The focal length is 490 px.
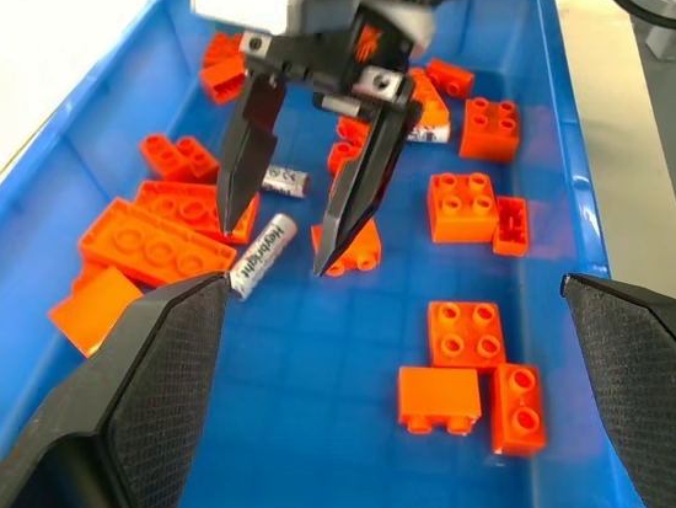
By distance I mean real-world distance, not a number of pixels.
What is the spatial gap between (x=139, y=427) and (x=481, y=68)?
0.32 m

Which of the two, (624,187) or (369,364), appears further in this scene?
(624,187)

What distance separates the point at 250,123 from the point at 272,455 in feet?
0.45

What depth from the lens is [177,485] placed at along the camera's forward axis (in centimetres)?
7.2

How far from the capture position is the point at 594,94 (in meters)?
0.31

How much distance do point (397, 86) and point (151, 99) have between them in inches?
6.39

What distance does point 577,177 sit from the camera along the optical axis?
0.611 ft

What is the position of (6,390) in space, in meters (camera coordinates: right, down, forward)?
(-0.134, 0.055, 0.199)

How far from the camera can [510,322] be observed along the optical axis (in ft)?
0.71

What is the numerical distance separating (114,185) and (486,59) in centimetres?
24.1

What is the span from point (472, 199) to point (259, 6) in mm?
143

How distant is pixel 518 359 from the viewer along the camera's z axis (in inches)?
8.07

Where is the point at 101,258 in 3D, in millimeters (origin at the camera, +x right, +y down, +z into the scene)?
(-107, 2, 221)

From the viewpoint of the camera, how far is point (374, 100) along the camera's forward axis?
18.8 centimetres

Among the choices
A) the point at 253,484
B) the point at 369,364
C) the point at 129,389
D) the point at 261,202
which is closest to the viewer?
the point at 129,389

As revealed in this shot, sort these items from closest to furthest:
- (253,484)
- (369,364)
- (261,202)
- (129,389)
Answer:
(129,389) < (253,484) < (369,364) < (261,202)

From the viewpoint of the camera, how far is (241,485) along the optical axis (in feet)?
0.61

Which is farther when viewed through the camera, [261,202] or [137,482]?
[261,202]

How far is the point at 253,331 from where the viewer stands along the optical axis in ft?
0.72

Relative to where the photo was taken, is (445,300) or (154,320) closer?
(154,320)

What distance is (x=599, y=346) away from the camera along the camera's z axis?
0.09 metres

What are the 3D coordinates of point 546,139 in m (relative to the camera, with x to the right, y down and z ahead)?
(0.095, -0.052, 0.216)

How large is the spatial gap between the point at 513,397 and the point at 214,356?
129 millimetres
